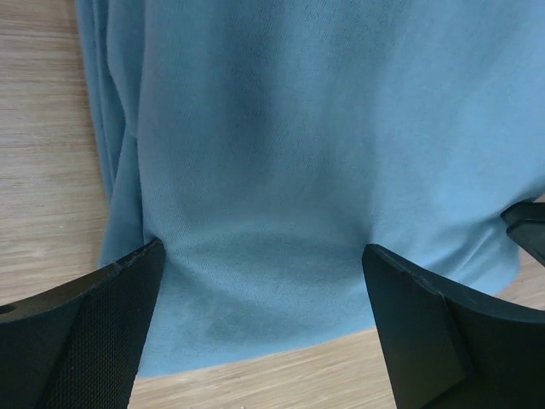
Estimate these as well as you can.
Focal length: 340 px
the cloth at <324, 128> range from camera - 5 inches.
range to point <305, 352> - 10 inches.
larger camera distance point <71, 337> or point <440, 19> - Point <440, 19>.
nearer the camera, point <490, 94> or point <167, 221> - Point <167, 221>.
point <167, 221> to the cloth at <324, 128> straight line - 3 inches.
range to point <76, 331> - 3 inches.
